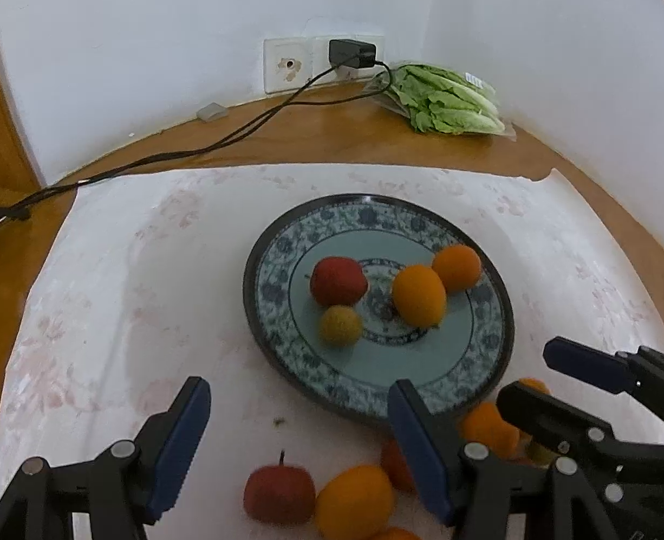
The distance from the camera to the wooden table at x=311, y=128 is 38.1 cm.
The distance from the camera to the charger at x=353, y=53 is 42.3 cm.
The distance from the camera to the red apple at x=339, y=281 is 18.2 cm.
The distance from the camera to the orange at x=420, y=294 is 18.4 cm.
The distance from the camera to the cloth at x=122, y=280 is 19.6 cm.
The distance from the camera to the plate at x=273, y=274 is 20.4 cm.
